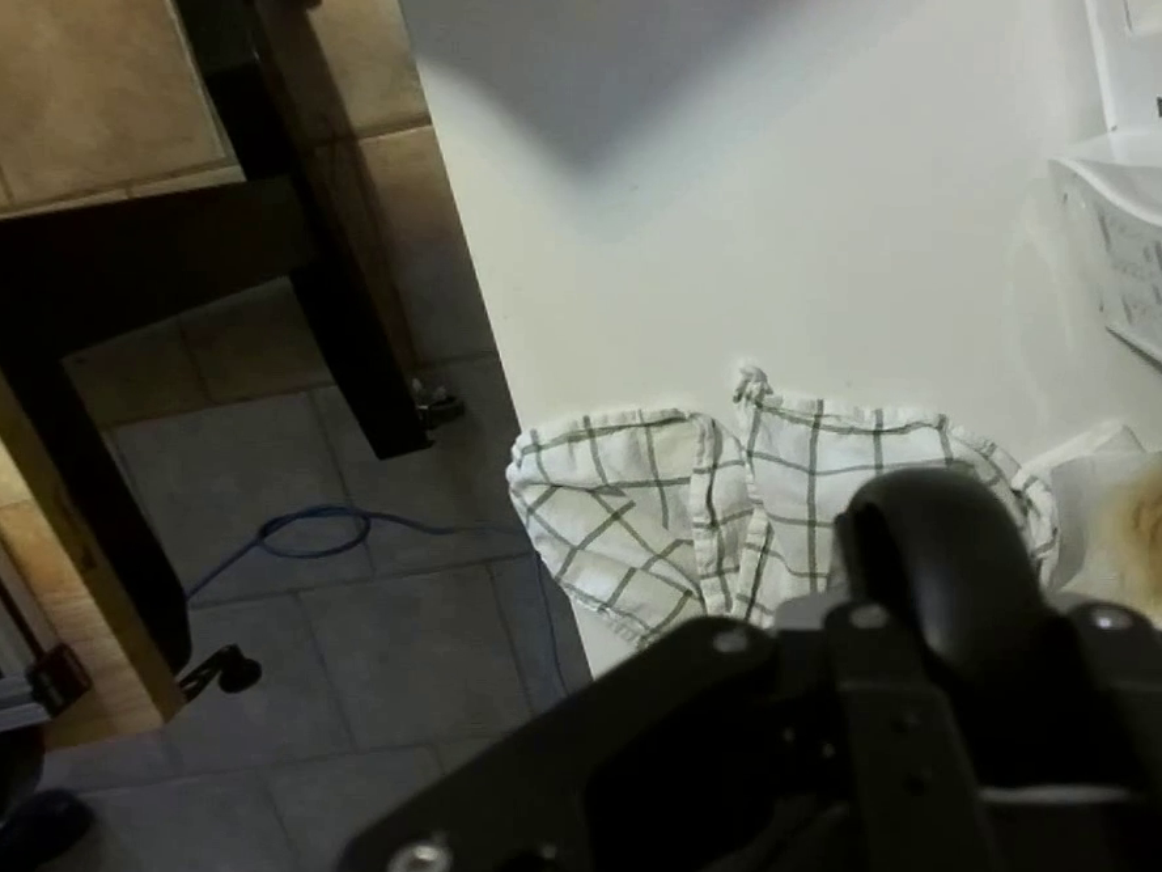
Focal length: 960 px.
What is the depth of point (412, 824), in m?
0.088
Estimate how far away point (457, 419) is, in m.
1.383
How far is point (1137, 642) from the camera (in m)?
0.118
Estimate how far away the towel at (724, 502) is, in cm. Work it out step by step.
Real span ≈ 30.3 cm
Edge pixels: (529, 536), (1007, 454)
Span in the image = √((1007 - 529)² + (536 - 454)²) = 485 px
Distance from the camera = focal length · real span / span in the image = 960 · 30.3 / 485 = 60.0 cm
